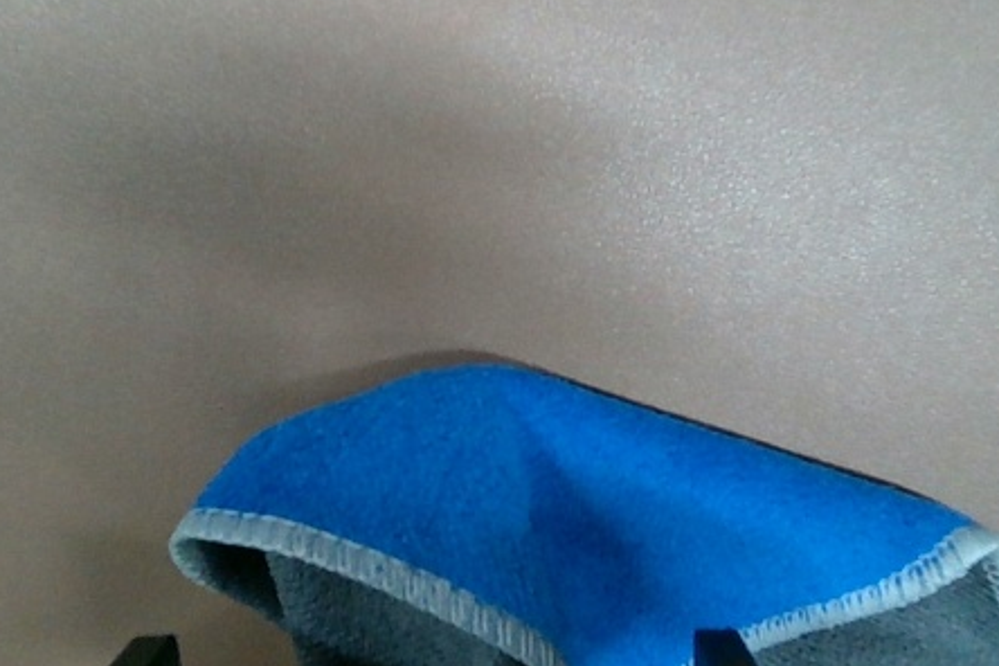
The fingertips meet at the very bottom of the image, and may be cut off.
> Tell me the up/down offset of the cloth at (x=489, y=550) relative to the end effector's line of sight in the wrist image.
0.024 m up
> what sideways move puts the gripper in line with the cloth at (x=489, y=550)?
0.009 m right
